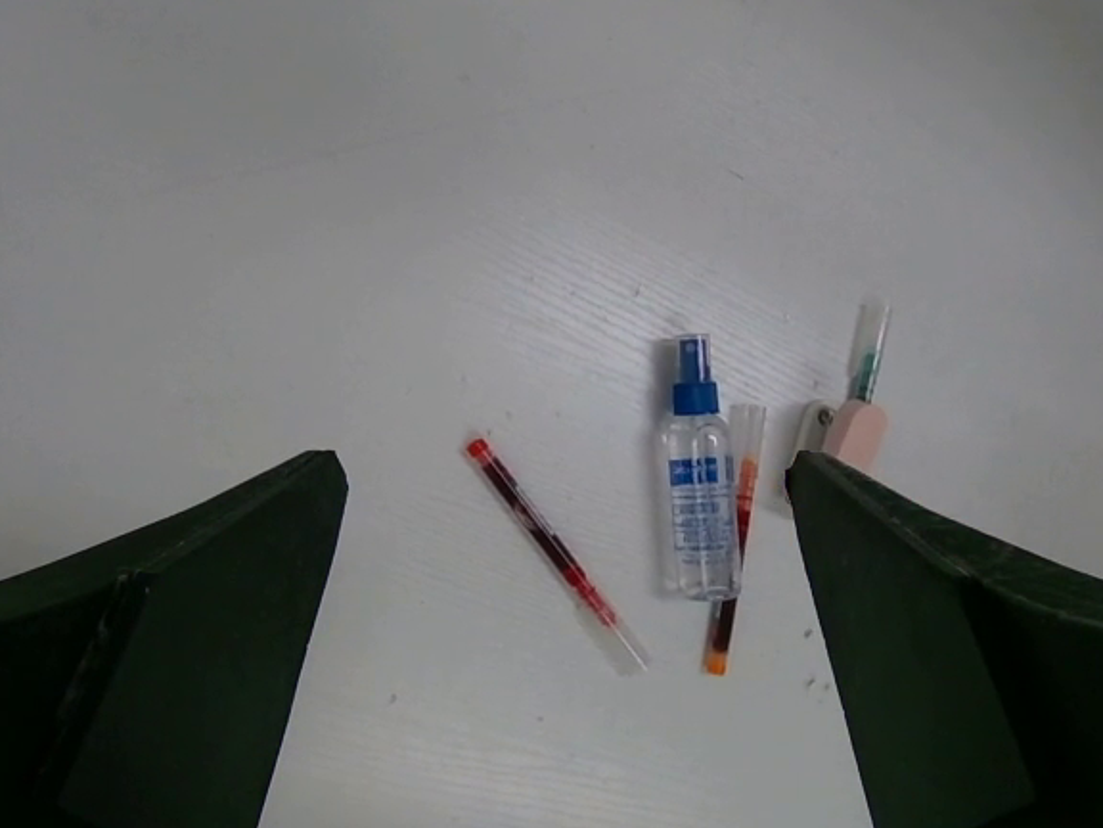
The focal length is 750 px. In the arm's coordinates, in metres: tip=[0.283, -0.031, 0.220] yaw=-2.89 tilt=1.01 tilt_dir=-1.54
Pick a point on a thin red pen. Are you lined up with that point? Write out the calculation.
Thin red pen: pixel (481, 451)
Going straight down, the gripper lands at: (439, 454)
Gap right in the image: about 0.018 m
Gap up in the image: about 0.002 m
Image right, in the arm's axes = (cos(yaw), sin(yaw)) = (cos(-2.89), sin(-2.89)) = (-0.969, -0.249)
Image up, in the arm's axes = (-sin(yaw), cos(yaw)) = (0.249, -0.969)
Move = gap right * image right + gap up * image up = 0.018 * (-0.969, -0.249) + 0.002 * (0.249, -0.969) = (-0.017, -0.006) m
Goal = tip + move = (0.283, -0.031) + (-0.017, -0.006) = (0.266, -0.037) m
Distance to move = sqrt((-0.017)^2 + (-0.006)^2) = 0.018 m
Lined up (within 0.02 m)? 0.018 < 0.02, so yes
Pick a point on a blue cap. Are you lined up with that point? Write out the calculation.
Blue cap: pixel (694, 397)
Going straight down, the gripper lands at: (439, 454)
Gap right in the image: about 0.120 m
Gap up in the image: about 0.027 m
Image right, in the arm's axes = (cos(yaw), sin(yaw)) = (cos(-2.89), sin(-2.89)) = (-0.969, -0.249)
Image up, in the arm's axes = (-sin(yaw), cos(yaw)) = (0.249, -0.969)
Move = gap right * image right + gap up * image up = 0.120 * (-0.969, -0.249) + 0.027 * (0.249, -0.969) = (-0.110, -0.056) m
Goal = tip + move = (0.283, -0.031) + (-0.110, -0.056) = (0.173, -0.087) m
Distance to move = sqrt((-0.110)^2 + (-0.056)^2) = 0.123 m
Lined up (within 0.02 m)? 0.123 >= 0.02, so no
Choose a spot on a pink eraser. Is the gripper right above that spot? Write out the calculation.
Pink eraser: pixel (860, 422)
Going straight down, the gripper lands at: (439, 454)
Gap right in the image: about 0.206 m
Gap up in the image: about 0.014 m
Image right, in the arm's axes = (cos(yaw), sin(yaw)) = (cos(-2.89), sin(-2.89)) = (-0.969, -0.249)
Image up, in the arm's axes = (-sin(yaw), cos(yaw)) = (0.249, -0.969)
Move = gap right * image right + gap up * image up = 0.206 * (-0.969, -0.249) + 0.014 * (0.249, -0.969) = (-0.196, -0.065) m
Goal = tip + move = (0.283, -0.031) + (-0.196, -0.065) = (0.087, -0.096) m
Distance to move = sqrt((-0.196)^2 + (-0.065)^2) = 0.206 m
Lined up (within 0.02 m)? 0.206 >= 0.02, so no
